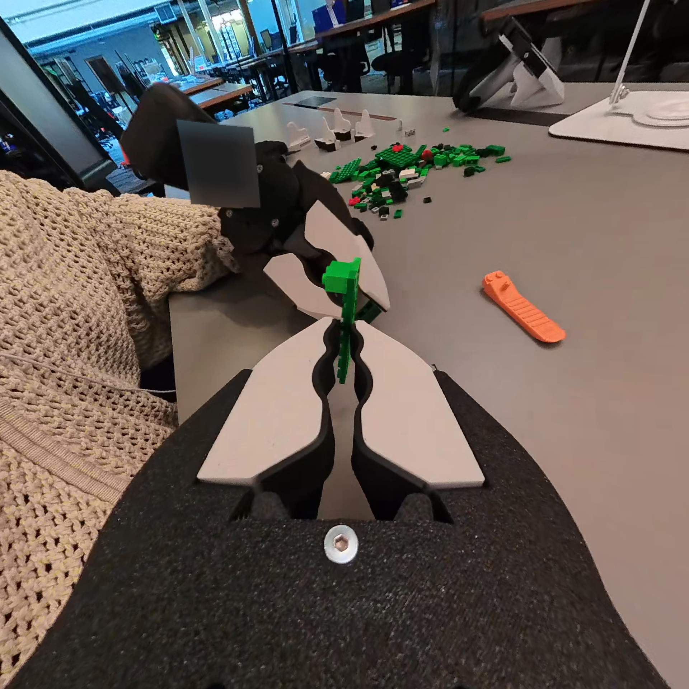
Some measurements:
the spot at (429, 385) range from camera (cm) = 8.9
